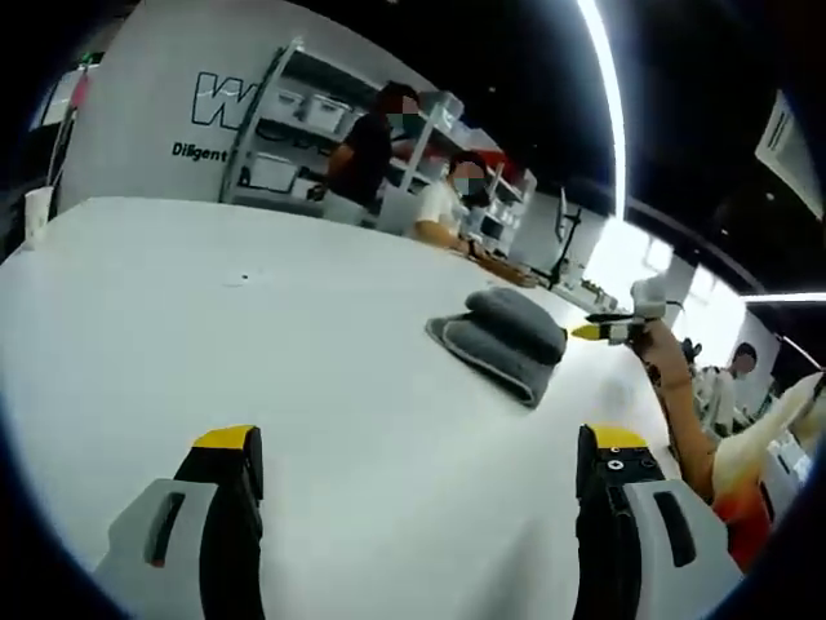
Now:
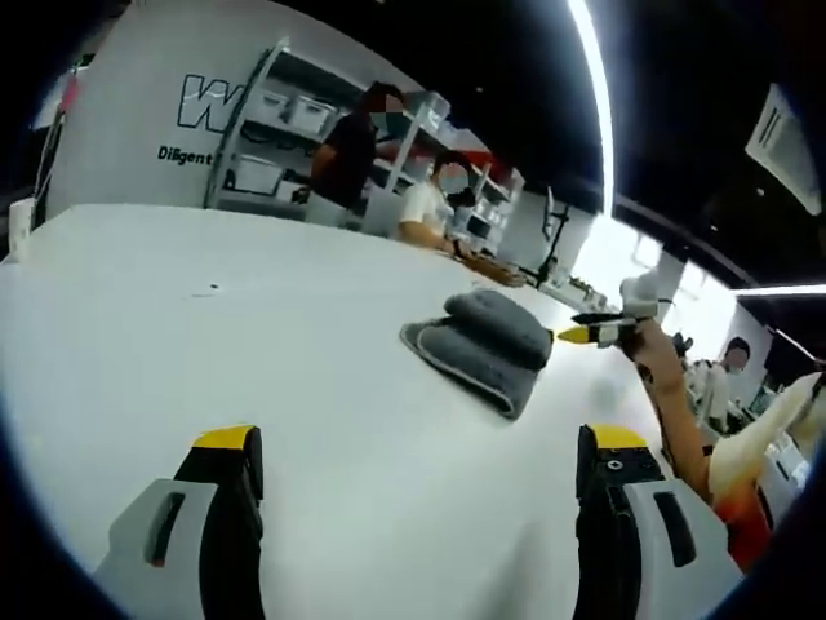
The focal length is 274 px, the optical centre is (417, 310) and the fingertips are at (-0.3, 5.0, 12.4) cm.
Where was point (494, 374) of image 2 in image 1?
[514, 366]
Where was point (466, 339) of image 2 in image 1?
[487, 333]
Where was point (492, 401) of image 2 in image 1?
[513, 390]
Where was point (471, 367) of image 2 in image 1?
[494, 359]
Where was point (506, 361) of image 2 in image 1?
[525, 355]
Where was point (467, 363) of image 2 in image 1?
[490, 355]
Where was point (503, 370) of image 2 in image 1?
[523, 363]
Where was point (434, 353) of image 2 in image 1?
[459, 345]
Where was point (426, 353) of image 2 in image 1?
[452, 345]
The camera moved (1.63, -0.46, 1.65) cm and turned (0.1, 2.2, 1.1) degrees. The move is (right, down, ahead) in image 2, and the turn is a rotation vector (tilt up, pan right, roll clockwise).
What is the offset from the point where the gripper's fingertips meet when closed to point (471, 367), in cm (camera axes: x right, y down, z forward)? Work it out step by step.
In image 1: (494, 359)
Lens distortion: too large to triangulate
Depth: about 28.1 cm
Right of the camera: about 5.7 cm
Down from the camera: about 6.0 cm
From the fingertips = (right, down, depth) - fingertips = (5.7, 6.0, 28.1) - (-0.3, 5.0, 12.4) = (6.0, 1.0, 15.7) cm
Would closing now pinch that exact spot? no
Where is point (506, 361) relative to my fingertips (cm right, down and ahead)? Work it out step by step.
In image 1: (525, 355)
Lens distortion: small
Corrected for the turn = (525, 355) rotated by (-0.1, -2.2, -1.1) degrees = (514, 353)
Disparity in x = 514 - 506 = 8 px, too small to triangulate
Depth: about 33.0 cm
Right of the camera: about 11.2 cm
Down from the camera: about 6.4 cm
From the fingertips = (right, down, depth) - fingertips = (11.2, 6.4, 33.0) - (-0.3, 5.0, 12.4) = (11.5, 1.4, 20.6) cm
Would closing now pinch that exact spot? no
